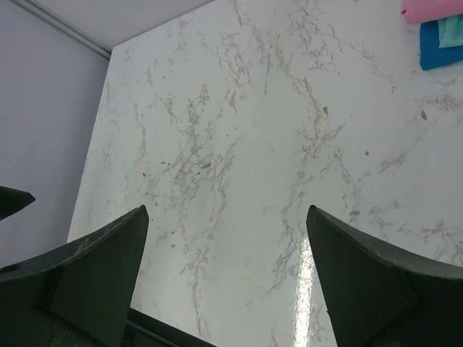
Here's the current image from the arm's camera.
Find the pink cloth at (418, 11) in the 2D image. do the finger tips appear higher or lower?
The finger tips are lower in the 2D image.
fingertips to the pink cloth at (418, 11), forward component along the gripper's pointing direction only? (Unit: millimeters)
Something like 271 mm.
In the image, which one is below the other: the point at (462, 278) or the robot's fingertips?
In the image, the point at (462, 278) is below the robot's fingertips.
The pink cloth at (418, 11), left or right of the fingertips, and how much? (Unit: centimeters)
It comes to 22.1 cm to the right.
